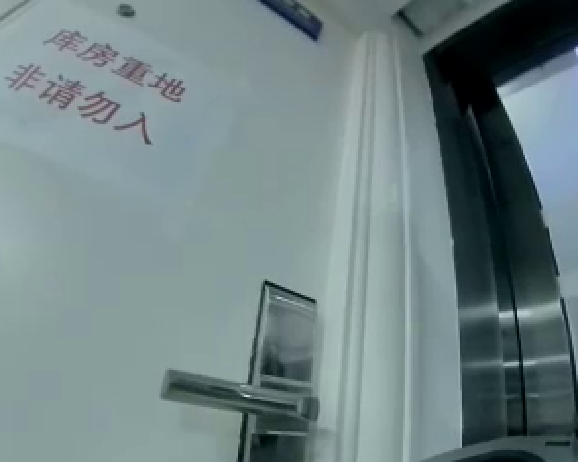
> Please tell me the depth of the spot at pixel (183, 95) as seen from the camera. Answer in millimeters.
381
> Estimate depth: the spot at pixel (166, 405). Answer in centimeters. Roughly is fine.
22
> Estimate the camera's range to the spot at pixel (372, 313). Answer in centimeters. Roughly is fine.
35
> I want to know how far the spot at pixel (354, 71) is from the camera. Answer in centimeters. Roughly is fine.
71
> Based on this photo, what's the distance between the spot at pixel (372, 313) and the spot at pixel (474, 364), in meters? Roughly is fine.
0.29
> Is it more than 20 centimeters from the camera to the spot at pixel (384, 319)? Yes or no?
Yes.
